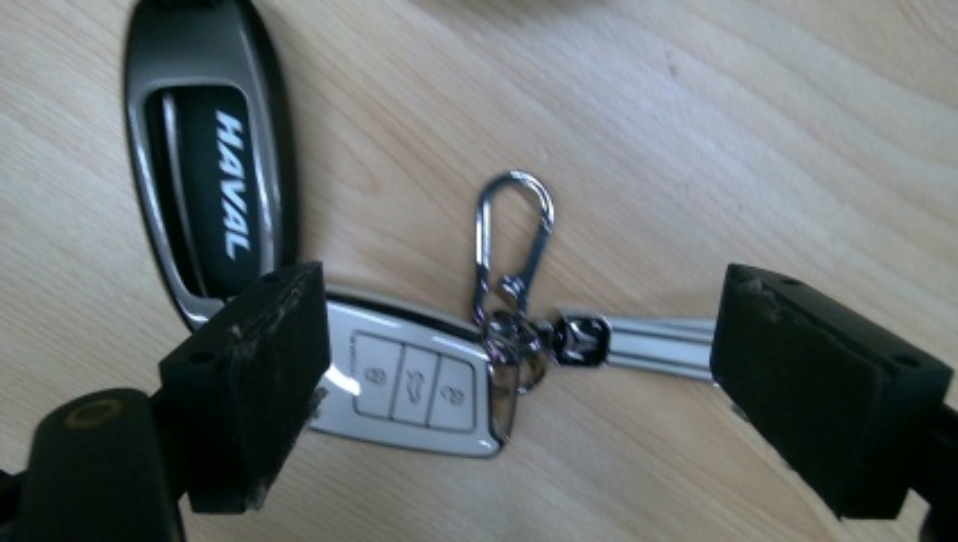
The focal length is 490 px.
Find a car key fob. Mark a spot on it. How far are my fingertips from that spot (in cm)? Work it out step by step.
Where the fingertips would meet: pixel (517, 299), depth ≈ 11.2 cm
Car key fob: pixel (208, 114), depth ≈ 12.1 cm
Ahead = object depth − fingertip depth = 12.1 − 11.2 = 0.9 cm
Right of the fingertips ≈ -7.6 cm
Down from the fingertips ≈ -4.6 cm
Distance = √(ahead² + right² + down²) = √(0.9² + (-7.6)² + (-4.6)²) = 8.9 cm
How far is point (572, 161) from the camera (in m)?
0.14
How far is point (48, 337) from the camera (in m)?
0.14
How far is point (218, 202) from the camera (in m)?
0.13
